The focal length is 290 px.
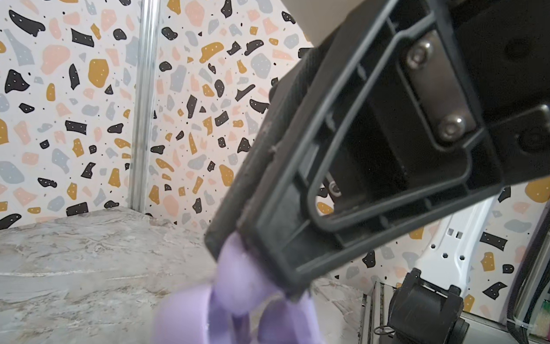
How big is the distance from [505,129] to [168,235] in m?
0.739

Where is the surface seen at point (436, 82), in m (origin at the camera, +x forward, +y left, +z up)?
(0.088, -0.047, 0.024)

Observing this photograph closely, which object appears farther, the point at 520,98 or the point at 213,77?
the point at 213,77

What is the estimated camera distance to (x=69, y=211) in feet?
2.437

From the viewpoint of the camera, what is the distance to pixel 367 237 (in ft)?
0.222

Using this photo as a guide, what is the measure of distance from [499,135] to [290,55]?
735mm

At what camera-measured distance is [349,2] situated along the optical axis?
10.8 centimetres

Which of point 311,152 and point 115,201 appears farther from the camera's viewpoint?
point 115,201

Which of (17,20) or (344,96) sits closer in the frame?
(344,96)

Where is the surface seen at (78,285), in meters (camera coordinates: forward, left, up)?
(0.469, 0.317, -0.172)

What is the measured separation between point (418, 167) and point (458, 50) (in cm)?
3.3

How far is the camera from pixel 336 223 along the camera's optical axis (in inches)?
2.49

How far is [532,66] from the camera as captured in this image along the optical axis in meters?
0.084

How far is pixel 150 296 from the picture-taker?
18.80 inches

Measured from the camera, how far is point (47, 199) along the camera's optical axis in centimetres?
69.2

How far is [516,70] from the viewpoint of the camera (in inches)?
3.39

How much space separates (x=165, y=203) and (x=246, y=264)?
915 millimetres
